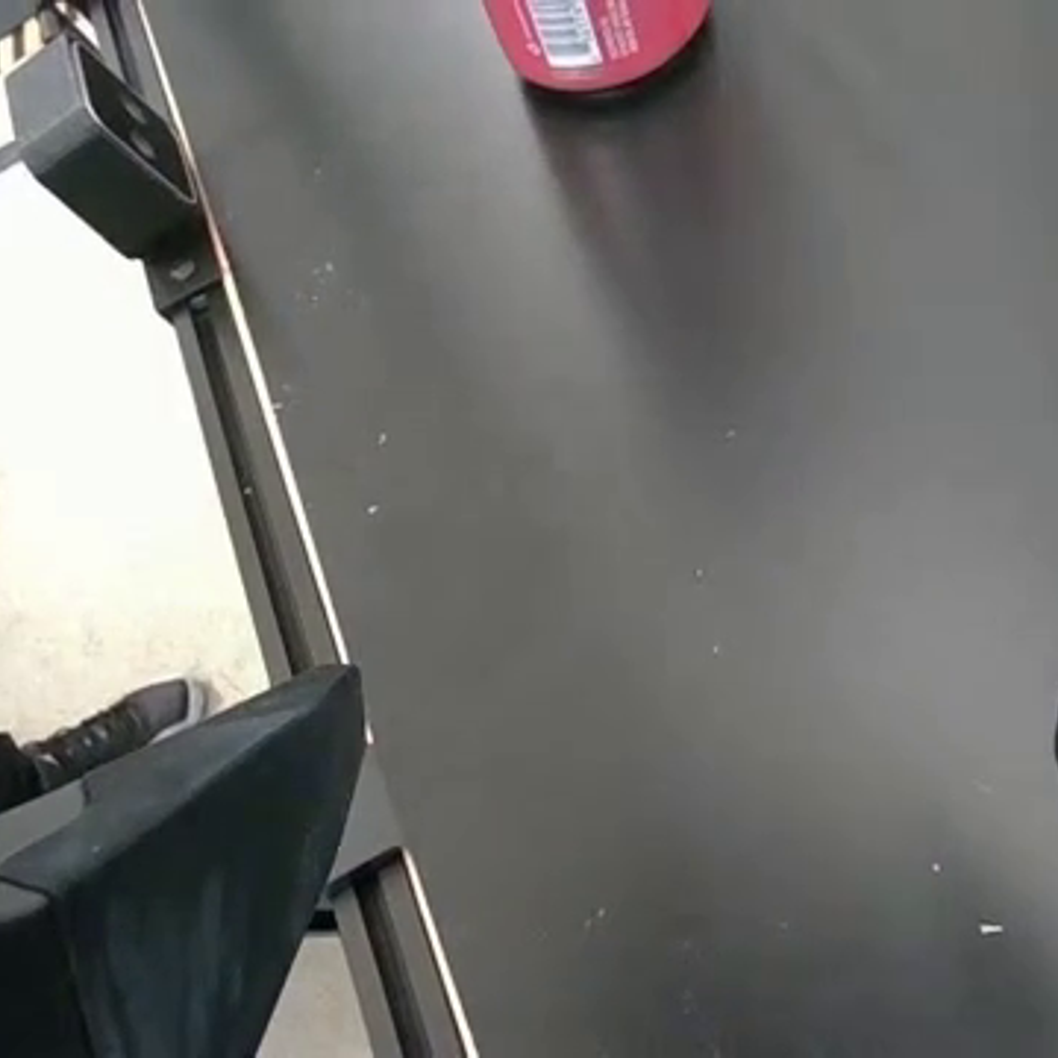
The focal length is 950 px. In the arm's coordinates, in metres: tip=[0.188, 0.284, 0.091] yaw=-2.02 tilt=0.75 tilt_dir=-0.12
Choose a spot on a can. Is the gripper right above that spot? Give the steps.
Can: at (565, 57)
Going straight down, the gripper lands at: (816, 776)
Offset right in the image: about -0.056 m
Offset up in the image: about 0.201 m
Image right, in the arm's axes = (cos(yaw), sin(yaw)) = (cos(-2.02), sin(-2.02)) = (-0.434, -0.901)
Image up, in the arm's axes = (-sin(yaw), cos(yaw)) = (0.901, -0.434)
Move = offset right * image right + offset up * image up = -0.056 * (-0.434, -0.901) + 0.201 * (0.901, -0.434) = (0.205, -0.037) m
Goal = tip + move = (0.188, 0.284) + (0.205, -0.037) = (0.393, 0.247) m
Distance to move = sqrt(0.205^2 + (-0.037)^2) = 0.208 m
Lined up (within 0.02 m)? 0.208 >= 0.02, so no
